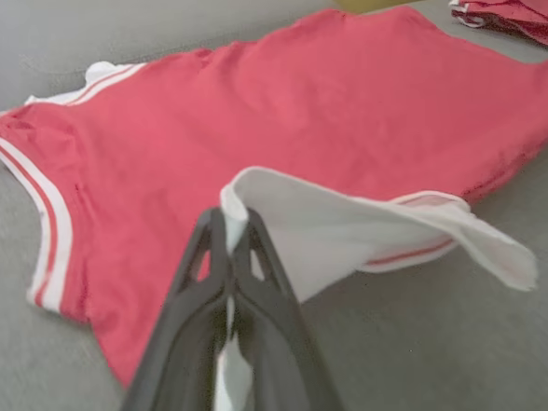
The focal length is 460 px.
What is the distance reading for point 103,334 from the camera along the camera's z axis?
0.611ft

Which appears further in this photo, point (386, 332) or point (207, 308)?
point (386, 332)

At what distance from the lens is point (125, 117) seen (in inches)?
12.93

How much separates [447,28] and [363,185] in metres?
0.335

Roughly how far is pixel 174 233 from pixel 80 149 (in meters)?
0.111

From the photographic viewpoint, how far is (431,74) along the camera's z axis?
1.268ft

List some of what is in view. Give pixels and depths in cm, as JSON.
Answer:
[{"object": "garment", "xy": [320, 100], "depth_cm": 34.8}]

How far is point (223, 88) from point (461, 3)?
30.8 cm

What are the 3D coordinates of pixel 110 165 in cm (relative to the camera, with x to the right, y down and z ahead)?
(-10.0, -2.5, 27.2)

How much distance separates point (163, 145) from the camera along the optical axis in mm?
295

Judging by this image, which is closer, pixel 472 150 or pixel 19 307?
pixel 19 307

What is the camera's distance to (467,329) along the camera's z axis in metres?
0.210

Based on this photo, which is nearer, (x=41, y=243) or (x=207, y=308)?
(x=207, y=308)

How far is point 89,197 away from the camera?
25.0 centimetres

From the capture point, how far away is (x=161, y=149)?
29.1cm

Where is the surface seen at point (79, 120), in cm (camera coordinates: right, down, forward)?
(-14.1, -6.2, 31.7)

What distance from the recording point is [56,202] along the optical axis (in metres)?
0.249

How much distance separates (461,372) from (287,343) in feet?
0.493
